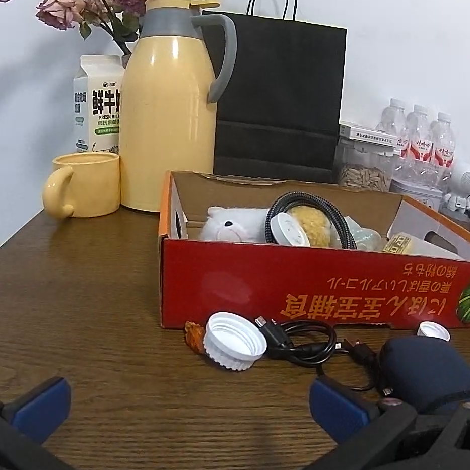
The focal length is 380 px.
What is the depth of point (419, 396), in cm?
18.1
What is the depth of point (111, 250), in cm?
39.8
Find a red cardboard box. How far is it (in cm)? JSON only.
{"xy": [334, 285], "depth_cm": 25.6}
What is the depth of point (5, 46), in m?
0.608
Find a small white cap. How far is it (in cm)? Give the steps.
Location: (233, 340)
Opposite edges: (205, 328), (261, 356)
Size in the image = √((261 - 205)² + (356 - 328)²) = 63 px
True size ≈ 3.9 cm
Distance = focal length × true size / size in the image = 380 × 3.9 / 63 = 23.5 cm
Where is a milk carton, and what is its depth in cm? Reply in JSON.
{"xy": [96, 83], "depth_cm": 49.9}
